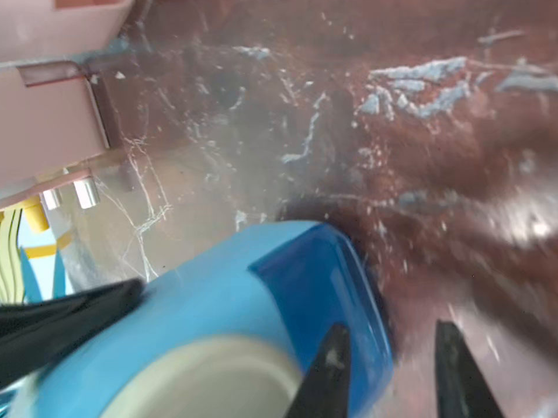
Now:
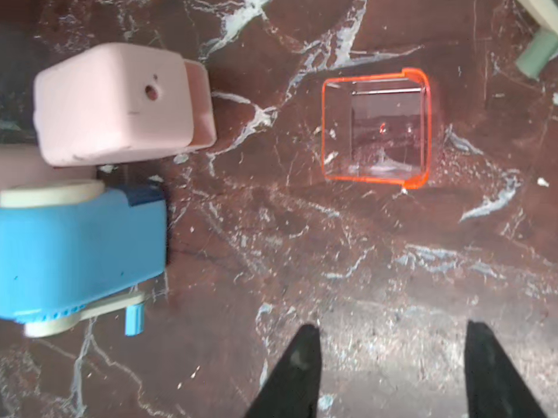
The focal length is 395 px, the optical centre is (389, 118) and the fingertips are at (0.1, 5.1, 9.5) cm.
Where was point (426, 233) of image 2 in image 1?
[396, 37]
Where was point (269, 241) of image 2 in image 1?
[217, 123]
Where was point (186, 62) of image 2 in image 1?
out of view
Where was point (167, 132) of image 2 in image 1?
out of view
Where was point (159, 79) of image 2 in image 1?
out of view
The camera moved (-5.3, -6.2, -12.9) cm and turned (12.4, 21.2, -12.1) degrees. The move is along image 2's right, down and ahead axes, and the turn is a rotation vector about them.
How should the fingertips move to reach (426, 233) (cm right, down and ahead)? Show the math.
In image 1: (396, 37)
Lens distortion: small
With the camera's turn undone = (396, 37) rotated by (-12.4, -21.2, 12.1) degrees = (255, 109)
Disparity in x = 255 - 426 = -171 px
Pixels from centre = 255 - 389 = -134 px
Depth = (focal length × move right - pixels from centre × move ahead) / disparity = (395 × (-5.3) - (-134) × (-12.9)) / (-171) = (-2093.5 - 1728.6) / (-171) = -3822.1 / (-171) = 22.4 cm
Right of the camera ≈ 2.1 cm
Down from the camera ≈ 6.1 cm
From the fingertips = (right, down, depth) - fingertips = (2.1, 6.1, 22.4) - (0.1, 5.1, 9.5) = (2.0, 1.0, 12.9) cm
Between the fingers? no
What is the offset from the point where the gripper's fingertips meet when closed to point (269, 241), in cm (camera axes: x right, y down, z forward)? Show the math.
In image 1: (217, 123)
Lens distortion: small
With the camera's turn undone = (217, 123) rotated by (-12.4, -21.2, 12.1) degrees = (-14, 158)
Disparity in x = -14 - 269 = -283 px
Pixels from centre = -14 - 389 = -403 px
Depth = (focal length × move right - pixels from centre × move ahead) / disparity = (395 × (-5.3) - (-403) × (-12.9)) / (-283) = (-2093.5 - 5198.7) / (-283) = -7292.2 / (-283) = 25.8 cm
Right of the camera ≈ -7.8 cm
Down from the camera ≈ 7.5 cm
From the fingertips = (right, down, depth) - fingertips = (-7.8, 7.5, 25.8) - (0.1, 5.1, 9.5) = (-7.9, 2.4, 16.3) cm
Between the fingers? no
